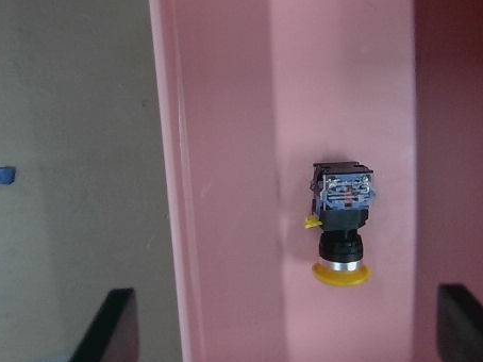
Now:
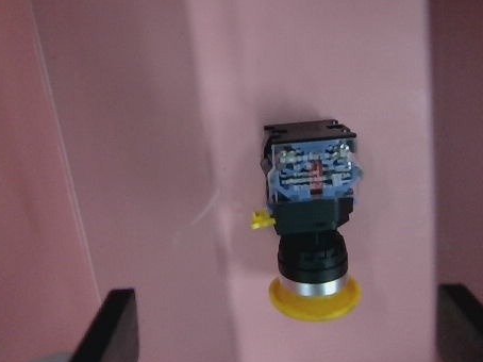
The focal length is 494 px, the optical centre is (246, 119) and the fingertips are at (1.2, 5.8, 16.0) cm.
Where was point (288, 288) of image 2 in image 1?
[325, 266]
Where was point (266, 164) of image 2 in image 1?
[315, 187]
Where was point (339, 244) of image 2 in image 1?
[359, 239]
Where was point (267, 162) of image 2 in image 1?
[316, 186]
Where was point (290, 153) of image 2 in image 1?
[334, 181]
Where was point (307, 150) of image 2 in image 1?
[344, 179]
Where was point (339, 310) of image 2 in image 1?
[358, 280]
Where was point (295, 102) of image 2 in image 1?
[332, 150]
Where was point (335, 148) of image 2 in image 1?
[360, 179]
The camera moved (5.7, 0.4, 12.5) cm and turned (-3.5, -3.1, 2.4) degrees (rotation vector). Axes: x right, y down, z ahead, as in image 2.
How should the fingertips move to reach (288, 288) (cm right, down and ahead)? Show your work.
Match in image 1: (325, 266)
Lens distortion: small
With the camera's turn undone = (325, 266) rotated by (3.5, 3.1, -2.4) degrees = (357, 231)
Shift in x = 357 - 288 = 69 px
Pixels from centre = 357 - 246 = 111 px
Depth = (focal length · move right - pixels from centre · move ahead) / shift = (494 · 5.7 - 111 · 12.5) / 69 = (2815.8 - 1387.5) / 69 = 1428.3 / 69 = 20.7 cm
Right of the camera = (x - centre x) · depth / focal length = (288 - 246) · 20.7 / 494 = 1.8 cm
Down from the camera = (y - centre y) · depth / focal length = (288 - 119) · 20.7 / 494 = 7.1 cm
From the fingertips = (right, down, depth) - fingertips = (1.8, 7.1, 20.7) - (1.2, 5.8, 16.0) = (0.6, 1.3, 4.7) cm
Is that point where the fingertips would close? no
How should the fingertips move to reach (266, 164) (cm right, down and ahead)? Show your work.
Match in image 1: (315, 187)
Lens distortion: small
With the camera's turn undone = (315, 187) rotated by (3.5, 3.1, -2.4) degrees = (344, 153)
Shift in x = 344 - 266 = 78 px
Pixels from centre = 344 - 246 = 98 px
Depth = (focal length · move right - pixels from centre · move ahead) / shift = (494 · 5.7 - 98 · 12.5) / 78 = (2815.8 - 1225) / 78 = 1590.8 / 78 = 20.4 cm
Right of the camera = (x - centre x) · depth / focal length = (266 - 246) · 20.4 / 494 = 0.8 cm
Down from the camera = (y - centre y) · depth / focal length = (164 - 119) · 20.4 / 494 = 1.9 cm
From the fingertips = (right, down, depth) - fingertips = (0.8, 1.9, 20.4) - (1.2, 5.8, 16.0) = (-0.4, -3.9, 4.4) cm
Is that point where the fingertips would close? no
